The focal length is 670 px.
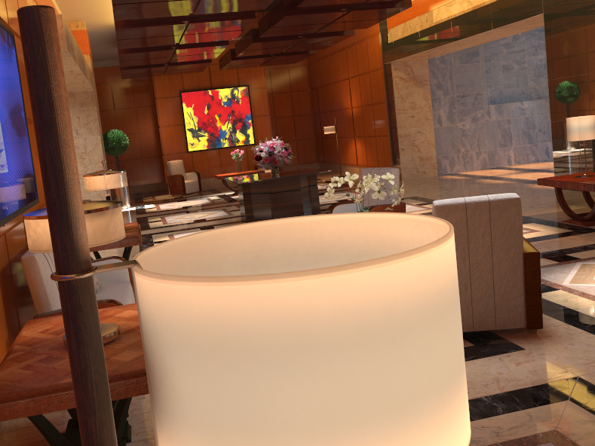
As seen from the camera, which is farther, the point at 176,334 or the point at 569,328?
the point at 569,328

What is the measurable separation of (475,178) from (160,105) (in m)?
9.08

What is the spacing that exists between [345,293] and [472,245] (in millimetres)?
3997

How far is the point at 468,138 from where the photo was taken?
1611 cm

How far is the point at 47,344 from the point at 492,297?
276 cm

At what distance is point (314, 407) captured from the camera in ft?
1.65

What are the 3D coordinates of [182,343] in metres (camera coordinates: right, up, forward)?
(-0.09, -0.09, 0.53)

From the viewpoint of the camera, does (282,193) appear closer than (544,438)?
No

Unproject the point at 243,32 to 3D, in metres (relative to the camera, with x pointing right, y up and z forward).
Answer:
(-1.45, 5.09, 17.66)

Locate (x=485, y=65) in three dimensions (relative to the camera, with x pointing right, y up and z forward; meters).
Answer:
(4.57, 3.85, 16.27)

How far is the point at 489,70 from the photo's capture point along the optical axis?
53.5ft

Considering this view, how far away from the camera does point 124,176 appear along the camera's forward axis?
7146 millimetres

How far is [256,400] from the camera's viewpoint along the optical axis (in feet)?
1.66

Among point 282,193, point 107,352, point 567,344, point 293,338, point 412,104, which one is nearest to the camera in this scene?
point 293,338

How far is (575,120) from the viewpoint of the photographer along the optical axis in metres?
8.01

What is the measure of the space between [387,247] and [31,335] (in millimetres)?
3186

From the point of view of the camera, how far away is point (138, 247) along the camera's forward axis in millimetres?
9985

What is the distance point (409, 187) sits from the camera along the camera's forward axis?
46.4 ft

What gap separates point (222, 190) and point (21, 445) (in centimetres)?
1509

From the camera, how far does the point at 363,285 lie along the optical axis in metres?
0.50

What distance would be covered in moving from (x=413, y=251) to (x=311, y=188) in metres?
11.0

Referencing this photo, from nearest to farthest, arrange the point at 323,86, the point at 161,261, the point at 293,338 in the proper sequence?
the point at 293,338
the point at 161,261
the point at 323,86

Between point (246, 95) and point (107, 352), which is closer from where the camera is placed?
point (107, 352)
